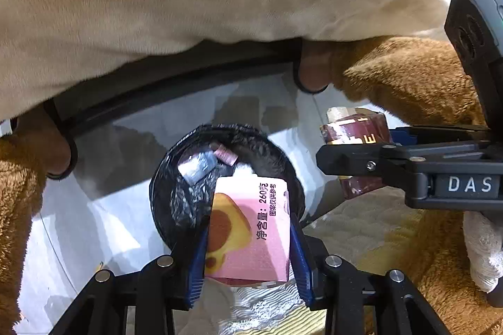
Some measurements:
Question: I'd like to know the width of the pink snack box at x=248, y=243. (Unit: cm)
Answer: 3.9 cm

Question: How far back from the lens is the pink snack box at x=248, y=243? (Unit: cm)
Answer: 9.7 cm

